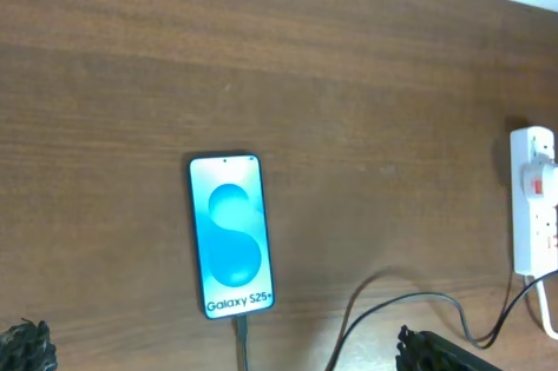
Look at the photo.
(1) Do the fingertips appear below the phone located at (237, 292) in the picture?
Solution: Yes.
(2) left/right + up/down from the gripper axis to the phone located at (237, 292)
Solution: Right 0.1 inches, then down 6.6 inches.
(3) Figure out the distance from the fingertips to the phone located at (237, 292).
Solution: 11.4 inches.
